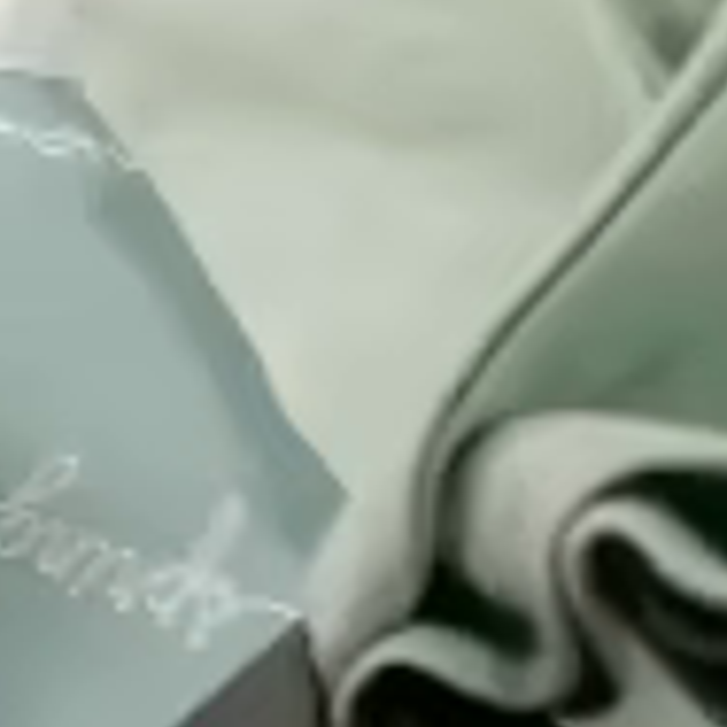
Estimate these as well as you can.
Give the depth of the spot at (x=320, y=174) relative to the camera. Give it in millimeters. 478 mm.
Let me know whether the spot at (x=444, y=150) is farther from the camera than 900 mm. No.
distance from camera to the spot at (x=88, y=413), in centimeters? 53.4 cm.
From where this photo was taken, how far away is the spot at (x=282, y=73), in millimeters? 479 mm.
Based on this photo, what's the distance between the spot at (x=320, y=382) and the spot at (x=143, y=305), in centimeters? 7.9 cm.
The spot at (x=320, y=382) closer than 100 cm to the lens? Yes.
